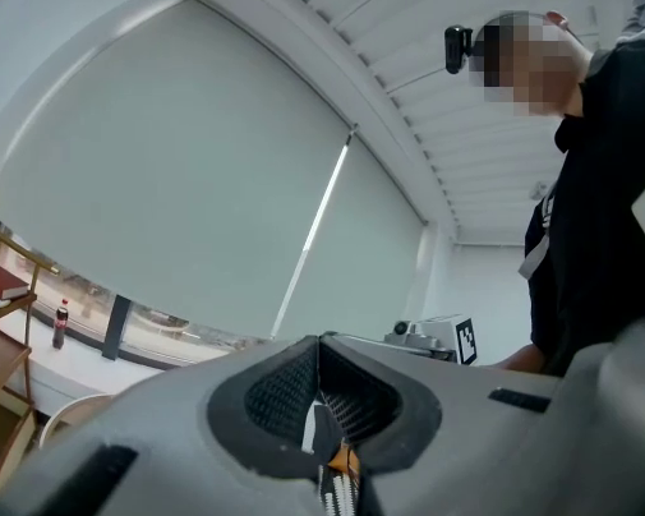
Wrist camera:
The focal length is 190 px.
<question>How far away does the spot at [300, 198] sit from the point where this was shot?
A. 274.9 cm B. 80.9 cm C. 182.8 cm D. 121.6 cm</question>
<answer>D</answer>
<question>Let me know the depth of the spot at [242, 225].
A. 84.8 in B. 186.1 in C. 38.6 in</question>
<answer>C</answer>
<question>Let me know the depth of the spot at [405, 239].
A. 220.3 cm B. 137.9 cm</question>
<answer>A</answer>
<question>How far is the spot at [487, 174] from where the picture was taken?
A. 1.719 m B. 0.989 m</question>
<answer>A</answer>
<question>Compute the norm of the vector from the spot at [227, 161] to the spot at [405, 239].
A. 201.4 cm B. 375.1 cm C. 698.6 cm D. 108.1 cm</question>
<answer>A</answer>
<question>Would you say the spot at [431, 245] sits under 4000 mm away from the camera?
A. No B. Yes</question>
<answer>B</answer>
